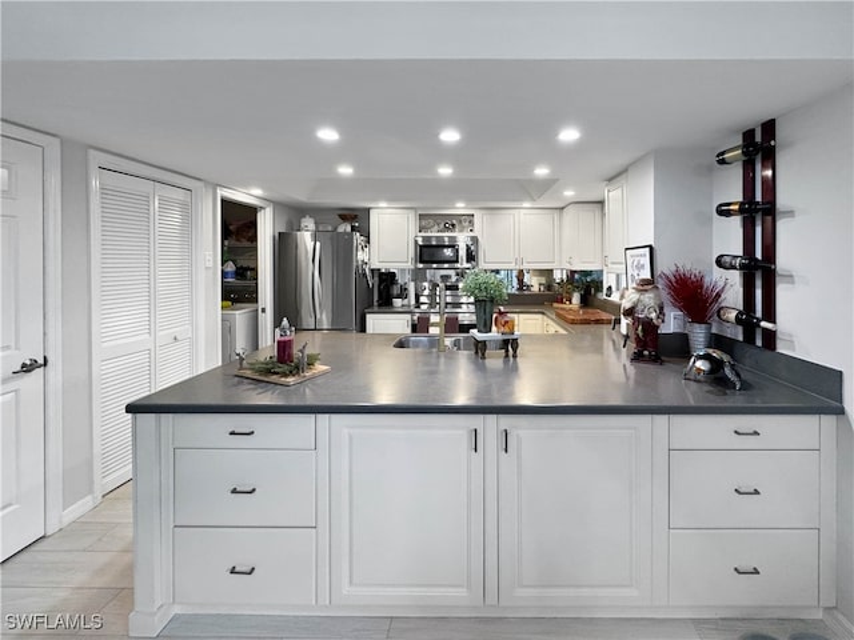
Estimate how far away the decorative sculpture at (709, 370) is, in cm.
242.4
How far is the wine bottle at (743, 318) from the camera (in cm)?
272.9
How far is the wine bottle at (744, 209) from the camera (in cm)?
269.9
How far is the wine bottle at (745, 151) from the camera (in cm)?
274.2
